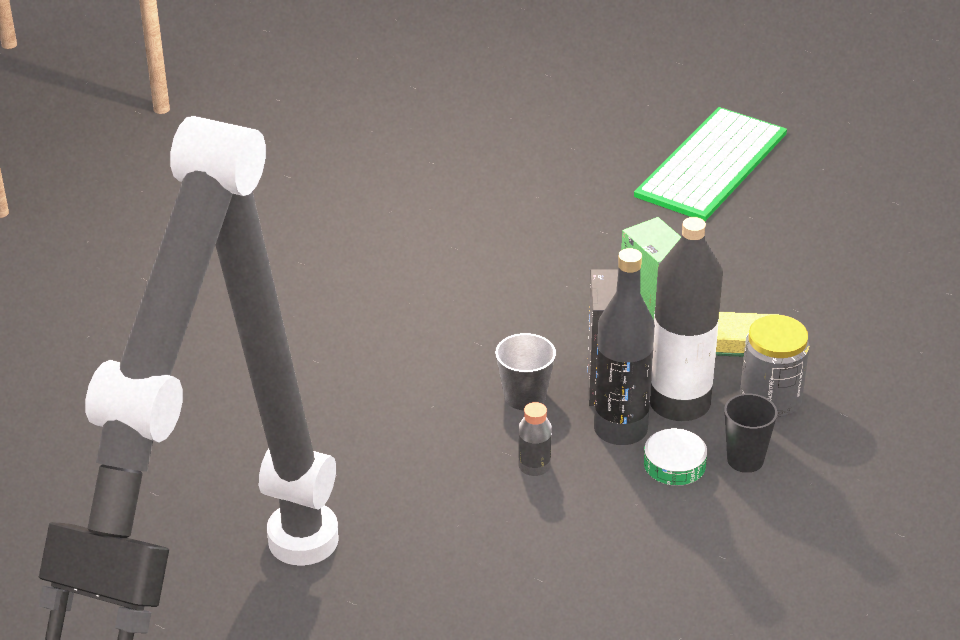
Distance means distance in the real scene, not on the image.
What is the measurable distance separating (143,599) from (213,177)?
0.44 meters

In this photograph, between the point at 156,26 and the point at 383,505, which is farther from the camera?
the point at 156,26

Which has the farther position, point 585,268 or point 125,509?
point 585,268

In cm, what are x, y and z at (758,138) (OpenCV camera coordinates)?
(46.9, -30.6, 323.2)

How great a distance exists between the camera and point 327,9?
3614 mm

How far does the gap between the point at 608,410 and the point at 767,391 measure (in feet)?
0.75

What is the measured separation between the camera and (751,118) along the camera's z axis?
328.6 centimetres

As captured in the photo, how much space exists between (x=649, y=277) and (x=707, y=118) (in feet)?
2.04

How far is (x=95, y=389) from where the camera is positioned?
78.04 inches

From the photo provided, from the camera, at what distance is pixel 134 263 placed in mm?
2997

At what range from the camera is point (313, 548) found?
2.47m

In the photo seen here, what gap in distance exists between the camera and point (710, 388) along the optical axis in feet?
8.84

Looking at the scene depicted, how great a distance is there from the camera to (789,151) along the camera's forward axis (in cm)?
323.2

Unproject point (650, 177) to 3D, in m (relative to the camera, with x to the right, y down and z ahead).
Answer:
(0.280, -0.234, 3.149)

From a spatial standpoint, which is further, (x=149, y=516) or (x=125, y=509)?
(x=149, y=516)

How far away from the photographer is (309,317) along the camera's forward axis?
2.89m

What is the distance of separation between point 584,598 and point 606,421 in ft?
0.99

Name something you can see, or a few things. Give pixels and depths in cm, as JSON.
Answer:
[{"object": "bottle", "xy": [624, 359], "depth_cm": 256.7}]
